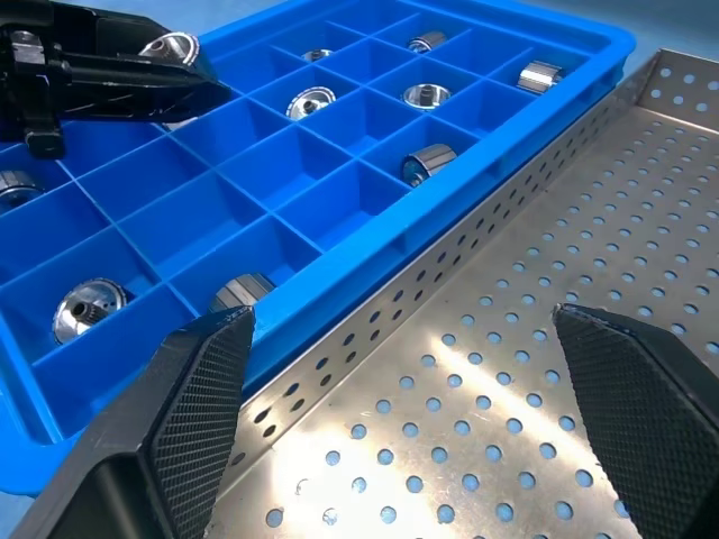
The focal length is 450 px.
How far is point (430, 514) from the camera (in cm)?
16.7
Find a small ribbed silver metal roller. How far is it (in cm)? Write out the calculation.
Position in the image: (243, 291)
Edges: (215, 295), (273, 285)
Size in the image = √((273 - 215)² + (295 - 285)²) = 59 px
Actual size ≈ 2.5 cm
Depth = focal length × actual size / size in the image = 450 × 2.5 / 59 = 19.1 cm
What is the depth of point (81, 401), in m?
0.189
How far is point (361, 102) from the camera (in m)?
0.299
